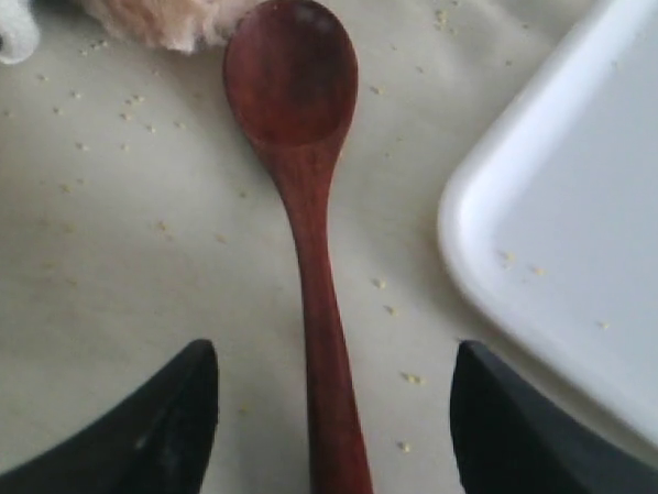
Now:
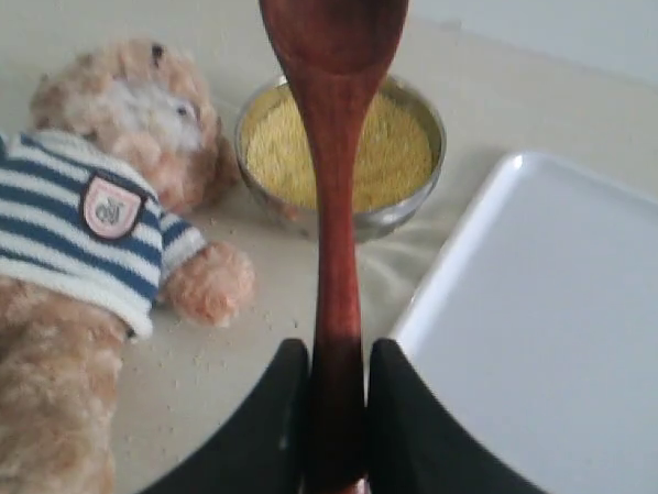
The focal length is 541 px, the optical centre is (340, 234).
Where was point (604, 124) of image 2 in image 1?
out of view
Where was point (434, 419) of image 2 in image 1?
on the gripper
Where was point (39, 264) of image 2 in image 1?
out of view
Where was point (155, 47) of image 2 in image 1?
out of view
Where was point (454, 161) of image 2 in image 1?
out of view
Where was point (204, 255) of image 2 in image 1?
out of view
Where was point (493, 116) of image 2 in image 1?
out of view
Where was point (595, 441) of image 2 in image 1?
out of view
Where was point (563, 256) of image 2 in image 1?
out of view
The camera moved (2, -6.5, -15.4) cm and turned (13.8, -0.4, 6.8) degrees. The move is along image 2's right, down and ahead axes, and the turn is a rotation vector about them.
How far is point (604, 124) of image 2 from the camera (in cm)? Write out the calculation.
Same point in image 1: out of view, so can't triangulate
Depth ≈ 46.7 cm
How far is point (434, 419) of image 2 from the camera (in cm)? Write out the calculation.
Same point in image 1: it moves with the camera, so can't triangulate
Depth ≈ 8.5 cm
